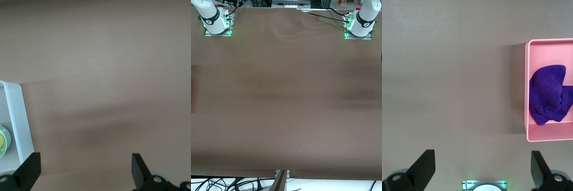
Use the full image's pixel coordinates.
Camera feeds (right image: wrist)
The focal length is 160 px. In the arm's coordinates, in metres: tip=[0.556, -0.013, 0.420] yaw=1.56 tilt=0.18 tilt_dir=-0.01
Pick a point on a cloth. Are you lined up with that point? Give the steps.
Cloth: pixel (549, 96)
Where the gripper would land: (491, 76)
Offset right in the picture ≈ 0.196 m
Offset up in the picture ≈ -0.063 m
Picture right, in the arm's axes = (cos(yaw), sin(yaw)) = (cos(1.56), sin(1.56)) = (0.011, 1.000)
Picture up, in the arm's axes = (-sin(yaw), cos(yaw)) = (-1.000, 0.011)
Move = offset right × picture right + offset up × picture up = 0.196 × (0.011, 1.000) + (-0.063) × (-1.000, 0.011) = (0.065, 0.195) m
Goal = tip + move = (0.556, -0.013) + (0.065, 0.195) = (0.621, 0.182) m
Distance to move = √(0.065² + 0.195²) = 0.206 m
Lined up (within 0.02 m)? 0.206 ≥ 0.02, so no
